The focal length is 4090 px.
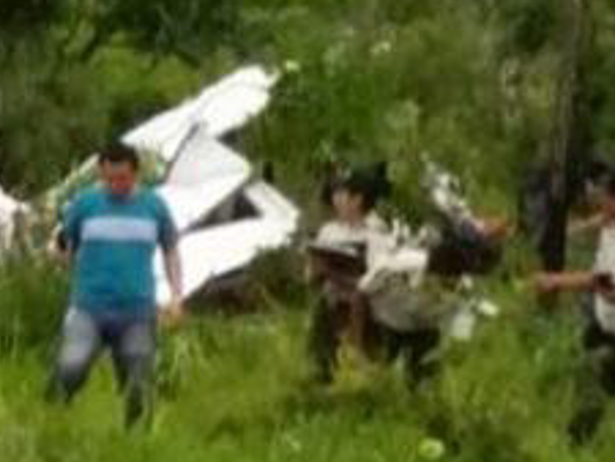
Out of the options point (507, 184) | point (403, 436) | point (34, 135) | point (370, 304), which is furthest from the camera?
point (34, 135)

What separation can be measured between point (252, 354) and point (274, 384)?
3813 mm

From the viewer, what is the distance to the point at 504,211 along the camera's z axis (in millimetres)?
31756

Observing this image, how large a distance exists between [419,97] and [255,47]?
1472 centimetres

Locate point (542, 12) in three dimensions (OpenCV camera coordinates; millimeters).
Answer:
(2349, -2186, 41047)

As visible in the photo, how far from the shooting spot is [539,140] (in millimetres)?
38660

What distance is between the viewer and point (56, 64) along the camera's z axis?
164 ft

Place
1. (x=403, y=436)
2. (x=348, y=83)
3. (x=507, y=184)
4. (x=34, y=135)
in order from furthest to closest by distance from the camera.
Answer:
(x=34, y=135) → (x=507, y=184) → (x=348, y=83) → (x=403, y=436)

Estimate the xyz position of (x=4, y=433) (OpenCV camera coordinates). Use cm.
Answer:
(-113, 75, 1519)

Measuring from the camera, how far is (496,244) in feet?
76.8

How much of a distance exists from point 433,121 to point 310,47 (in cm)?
196

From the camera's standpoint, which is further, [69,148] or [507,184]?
[69,148]

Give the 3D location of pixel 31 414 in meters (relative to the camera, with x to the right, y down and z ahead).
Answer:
(-1.09, 0.73, 16.20)

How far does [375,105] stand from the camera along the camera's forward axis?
100ft

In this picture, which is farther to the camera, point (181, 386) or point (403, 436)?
point (181, 386)

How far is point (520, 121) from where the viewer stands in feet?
128

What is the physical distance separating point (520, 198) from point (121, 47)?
63.5ft

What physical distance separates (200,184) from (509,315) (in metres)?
13.7

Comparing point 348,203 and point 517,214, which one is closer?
point 348,203

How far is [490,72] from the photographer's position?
130ft

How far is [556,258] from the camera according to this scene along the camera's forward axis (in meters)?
32.5

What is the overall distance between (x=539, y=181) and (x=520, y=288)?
40.2 feet

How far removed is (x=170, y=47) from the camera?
53.0 m
